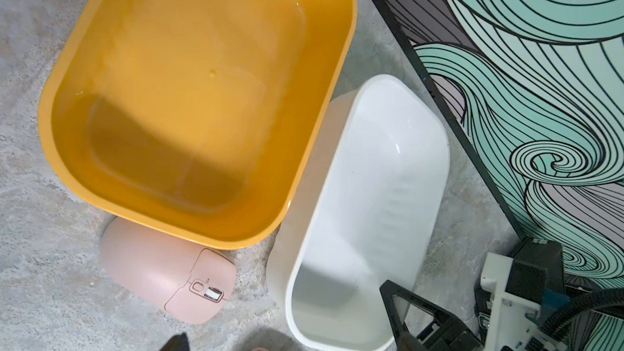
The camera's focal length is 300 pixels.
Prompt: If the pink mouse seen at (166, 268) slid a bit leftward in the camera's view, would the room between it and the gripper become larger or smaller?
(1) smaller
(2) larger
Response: 2

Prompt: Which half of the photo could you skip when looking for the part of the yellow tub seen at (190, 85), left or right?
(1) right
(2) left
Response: 1

